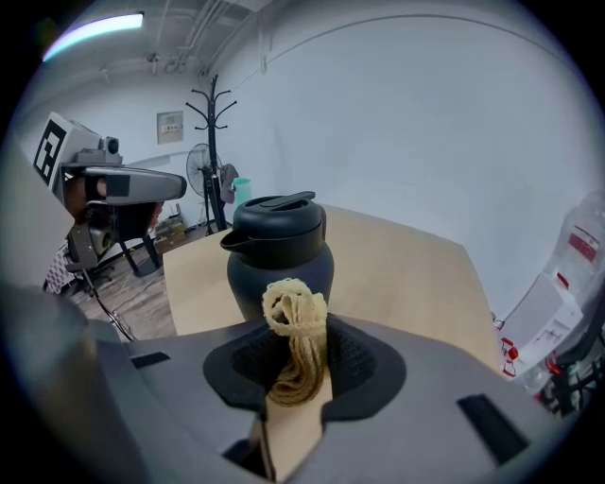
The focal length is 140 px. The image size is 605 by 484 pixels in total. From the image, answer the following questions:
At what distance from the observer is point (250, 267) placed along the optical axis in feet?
0.43

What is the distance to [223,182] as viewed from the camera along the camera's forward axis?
1.01 m

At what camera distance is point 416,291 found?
0.32m

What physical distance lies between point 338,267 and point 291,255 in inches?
12.70

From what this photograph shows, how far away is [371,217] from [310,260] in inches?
32.95

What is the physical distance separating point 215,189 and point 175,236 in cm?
239.3

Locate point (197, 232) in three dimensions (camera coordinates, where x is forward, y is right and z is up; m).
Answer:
(2.687, -2.367, 0.223)

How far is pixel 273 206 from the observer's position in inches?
5.28

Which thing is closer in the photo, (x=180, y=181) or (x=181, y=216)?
(x=180, y=181)

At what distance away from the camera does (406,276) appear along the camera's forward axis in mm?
373

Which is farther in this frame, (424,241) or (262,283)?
(424,241)

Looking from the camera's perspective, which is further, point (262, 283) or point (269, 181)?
point (269, 181)

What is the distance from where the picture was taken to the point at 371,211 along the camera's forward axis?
2.934ft

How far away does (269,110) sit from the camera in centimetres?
109.0

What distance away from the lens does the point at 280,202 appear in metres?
0.14

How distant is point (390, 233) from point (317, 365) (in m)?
0.70

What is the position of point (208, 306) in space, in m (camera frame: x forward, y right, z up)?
(0.280, -0.227, -0.150)
